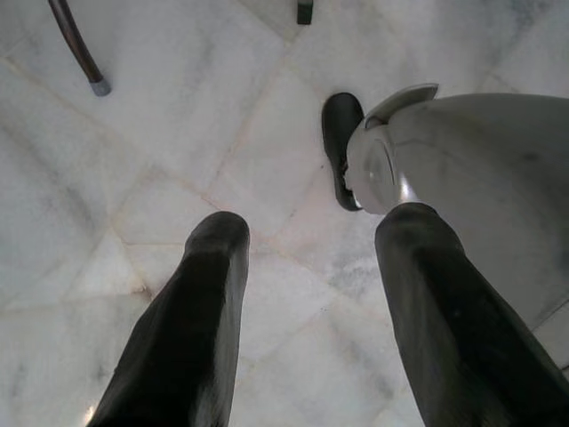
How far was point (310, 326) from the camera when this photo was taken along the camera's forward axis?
0.661 metres

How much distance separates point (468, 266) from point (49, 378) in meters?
0.861

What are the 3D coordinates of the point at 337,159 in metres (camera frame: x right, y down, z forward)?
(0.080, -0.082, 0.553)

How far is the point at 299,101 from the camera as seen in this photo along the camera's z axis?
55.6 cm

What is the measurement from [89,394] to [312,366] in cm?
44.3

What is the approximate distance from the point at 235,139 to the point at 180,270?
0.517 m

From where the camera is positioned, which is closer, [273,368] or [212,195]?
[212,195]

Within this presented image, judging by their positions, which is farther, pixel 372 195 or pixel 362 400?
pixel 362 400

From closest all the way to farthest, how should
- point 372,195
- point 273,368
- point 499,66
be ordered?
1. point 372,195
2. point 499,66
3. point 273,368

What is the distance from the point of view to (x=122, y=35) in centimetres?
52.9

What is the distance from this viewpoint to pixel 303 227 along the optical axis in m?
0.610

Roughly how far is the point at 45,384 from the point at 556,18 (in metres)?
1.086

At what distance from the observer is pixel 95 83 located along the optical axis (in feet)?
1.744

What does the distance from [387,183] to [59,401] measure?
797 mm

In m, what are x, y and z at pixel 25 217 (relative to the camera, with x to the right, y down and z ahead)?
(-0.444, 0.008, 0.607)

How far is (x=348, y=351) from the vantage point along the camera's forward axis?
2.201ft

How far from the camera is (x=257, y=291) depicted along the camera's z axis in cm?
63.9

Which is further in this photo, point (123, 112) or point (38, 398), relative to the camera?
point (38, 398)

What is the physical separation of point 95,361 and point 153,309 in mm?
756

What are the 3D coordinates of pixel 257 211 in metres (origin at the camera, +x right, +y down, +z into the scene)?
(-0.046, -0.003, 0.598)

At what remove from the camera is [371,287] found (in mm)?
638

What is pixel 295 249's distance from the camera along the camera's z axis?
2.034 feet

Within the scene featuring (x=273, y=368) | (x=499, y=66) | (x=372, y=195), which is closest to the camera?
(x=372, y=195)
